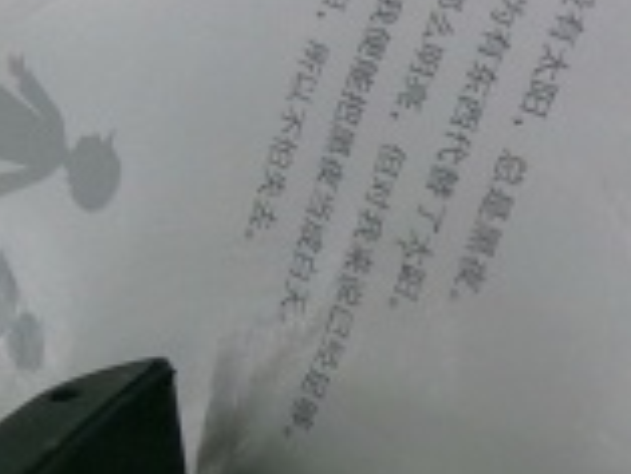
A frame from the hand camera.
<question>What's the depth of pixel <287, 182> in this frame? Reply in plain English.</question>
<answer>9.9 cm from the camera.</answer>
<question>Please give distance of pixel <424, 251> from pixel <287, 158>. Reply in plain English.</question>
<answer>About 2.2 cm apart.</answer>
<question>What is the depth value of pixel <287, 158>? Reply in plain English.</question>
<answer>Around 10.0 cm.</answer>
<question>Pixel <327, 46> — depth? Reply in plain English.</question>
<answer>Around 10.0 cm.</answer>
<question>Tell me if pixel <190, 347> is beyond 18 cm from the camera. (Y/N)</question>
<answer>N</answer>
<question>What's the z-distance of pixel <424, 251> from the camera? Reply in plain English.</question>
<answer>About 8.6 cm from the camera.</answer>
